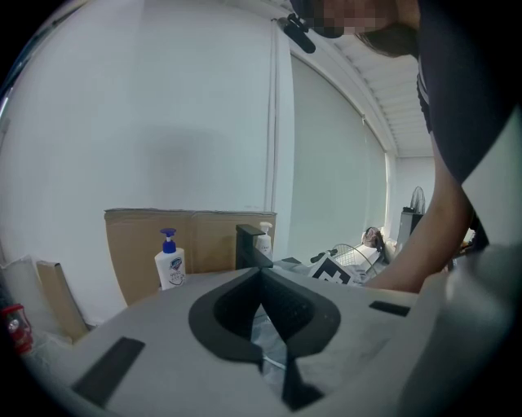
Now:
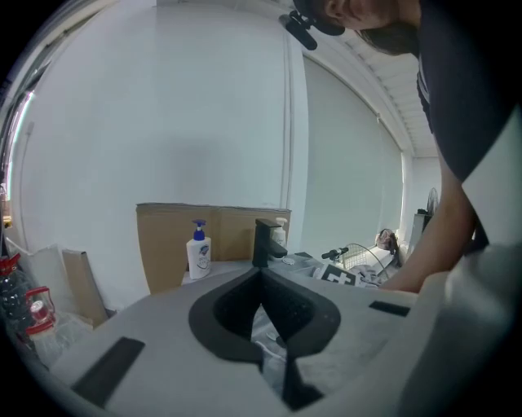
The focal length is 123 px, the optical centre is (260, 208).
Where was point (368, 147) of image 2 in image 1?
[353, 148]
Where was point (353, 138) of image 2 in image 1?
[339, 138]
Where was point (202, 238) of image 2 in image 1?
[173, 250]
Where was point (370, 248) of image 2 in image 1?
[357, 247]
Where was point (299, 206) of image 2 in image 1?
[285, 209]
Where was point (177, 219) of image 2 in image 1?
[148, 226]
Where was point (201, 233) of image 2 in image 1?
[171, 244]
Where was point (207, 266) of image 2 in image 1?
[182, 281]
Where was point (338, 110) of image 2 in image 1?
[325, 110]
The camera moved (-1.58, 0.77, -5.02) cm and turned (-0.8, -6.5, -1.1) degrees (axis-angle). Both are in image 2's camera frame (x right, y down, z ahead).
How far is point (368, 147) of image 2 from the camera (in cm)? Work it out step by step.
In image 1: (353, 148)
Lens distortion: too large to triangulate
Estimated depth ~ 110.8 cm
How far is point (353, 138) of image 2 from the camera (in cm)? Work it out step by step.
In image 1: (339, 138)
Lens distortion: too large to triangulate
Estimated depth ~ 98.0 cm
